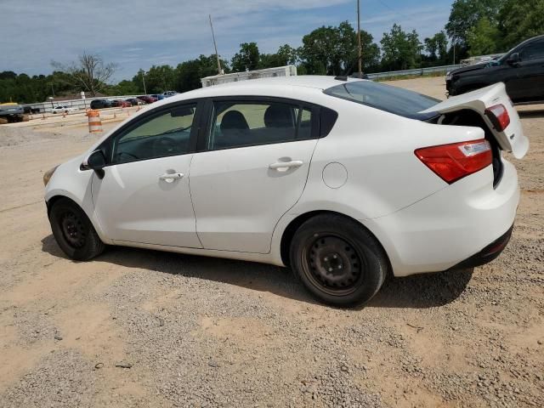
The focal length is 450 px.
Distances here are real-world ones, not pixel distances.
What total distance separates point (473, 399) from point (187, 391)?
154cm

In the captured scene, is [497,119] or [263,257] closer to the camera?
[497,119]

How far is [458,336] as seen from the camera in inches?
111

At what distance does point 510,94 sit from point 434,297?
9310mm

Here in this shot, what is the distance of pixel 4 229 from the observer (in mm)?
6152

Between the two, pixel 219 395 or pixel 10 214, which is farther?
pixel 10 214

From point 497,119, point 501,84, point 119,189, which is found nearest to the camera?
point 497,119

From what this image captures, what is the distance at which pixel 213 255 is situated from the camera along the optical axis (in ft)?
12.5

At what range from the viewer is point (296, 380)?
258cm

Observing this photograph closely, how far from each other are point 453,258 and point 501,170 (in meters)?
0.82

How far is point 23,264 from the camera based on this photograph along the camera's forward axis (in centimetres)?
483

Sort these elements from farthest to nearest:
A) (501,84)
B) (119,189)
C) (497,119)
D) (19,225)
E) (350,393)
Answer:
(19,225) → (119,189) → (501,84) → (497,119) → (350,393)

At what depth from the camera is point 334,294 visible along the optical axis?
3238 mm

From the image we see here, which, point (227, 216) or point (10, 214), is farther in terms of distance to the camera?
point (10, 214)

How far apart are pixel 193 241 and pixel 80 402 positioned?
1.55 metres

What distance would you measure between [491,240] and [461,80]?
10.2 m

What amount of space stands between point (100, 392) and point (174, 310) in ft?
3.03

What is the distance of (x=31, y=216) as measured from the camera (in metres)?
6.68

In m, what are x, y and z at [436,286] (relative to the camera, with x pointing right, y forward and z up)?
(1.25, 3.42, -0.63)

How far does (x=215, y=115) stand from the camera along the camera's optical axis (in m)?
3.67

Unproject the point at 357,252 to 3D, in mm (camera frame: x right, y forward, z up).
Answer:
(578, 3047, -331)

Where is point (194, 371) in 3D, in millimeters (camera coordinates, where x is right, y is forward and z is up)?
(-475, 2752, -1025)

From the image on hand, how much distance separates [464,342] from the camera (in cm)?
274
